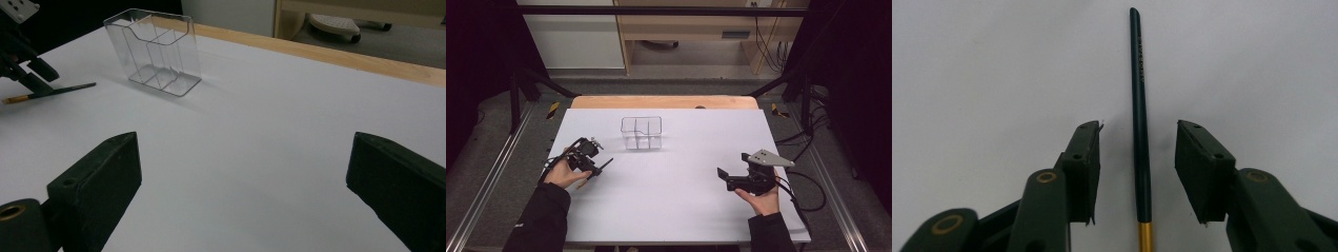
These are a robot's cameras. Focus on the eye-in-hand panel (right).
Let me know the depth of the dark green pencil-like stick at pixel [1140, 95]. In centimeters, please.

Around 12.0 centimeters

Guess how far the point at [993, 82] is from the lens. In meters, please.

Around 0.128 meters

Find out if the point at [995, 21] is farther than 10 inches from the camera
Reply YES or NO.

NO

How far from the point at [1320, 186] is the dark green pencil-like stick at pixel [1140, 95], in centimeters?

Around 10.3 centimeters

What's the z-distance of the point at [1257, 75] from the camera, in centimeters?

Around 11.6 centimeters

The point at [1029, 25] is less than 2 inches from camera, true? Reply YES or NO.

NO

